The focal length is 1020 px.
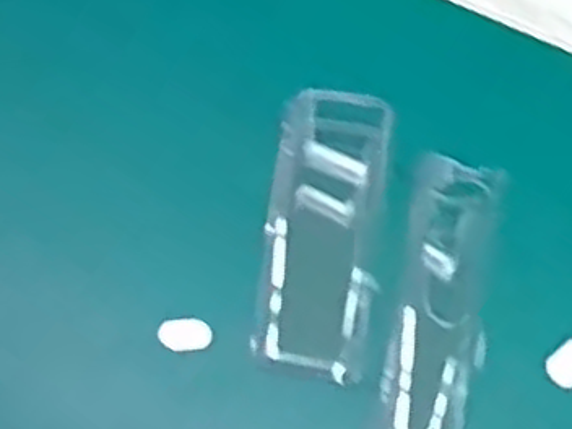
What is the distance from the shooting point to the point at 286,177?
14.91 inches

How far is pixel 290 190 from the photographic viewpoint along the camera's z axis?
1.248 ft

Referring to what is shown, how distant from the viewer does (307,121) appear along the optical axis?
376mm

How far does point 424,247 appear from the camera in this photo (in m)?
0.38

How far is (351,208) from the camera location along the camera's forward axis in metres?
0.38

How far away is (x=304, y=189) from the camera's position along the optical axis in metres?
0.38

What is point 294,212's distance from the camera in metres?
0.38
